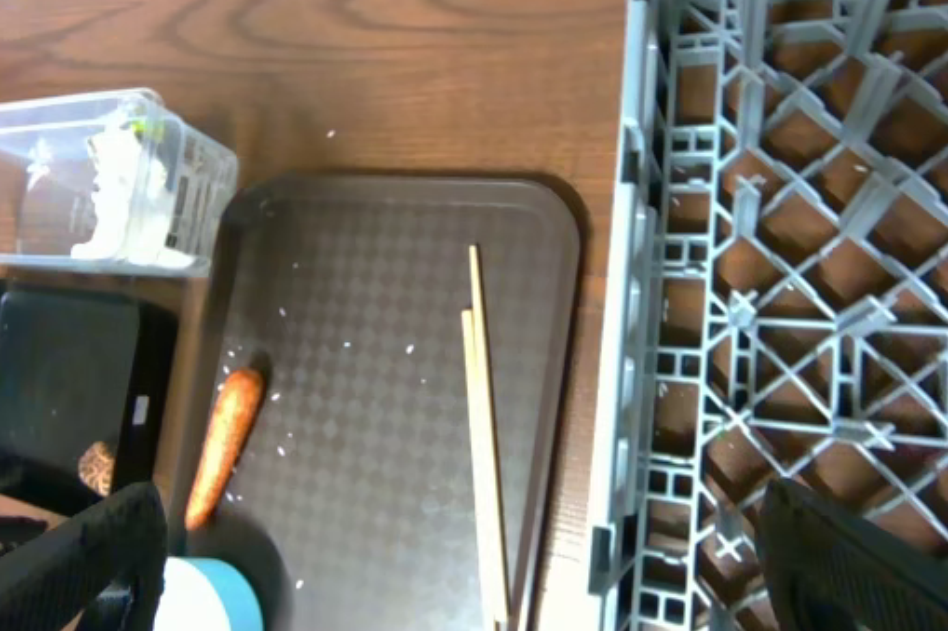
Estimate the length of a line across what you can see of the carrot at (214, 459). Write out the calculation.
True size ≈ 13.4 cm
Edges: (188, 527), (250, 371)
Size in the image = √((250 - 188)² + (527 - 371)²) = 168 px
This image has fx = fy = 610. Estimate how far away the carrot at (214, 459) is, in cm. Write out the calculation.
Distance from the camera = focal length · true size / size in the image = 610 · 13.4 / 168 = 48.7 cm
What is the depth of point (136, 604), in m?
0.08
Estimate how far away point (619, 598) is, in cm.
30.0
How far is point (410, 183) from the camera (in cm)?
44.6
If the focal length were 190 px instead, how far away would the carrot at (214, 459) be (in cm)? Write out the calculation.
Distance from the camera = focal length · true size / size in the image = 190 · 13.4 / 168 = 15.2 cm
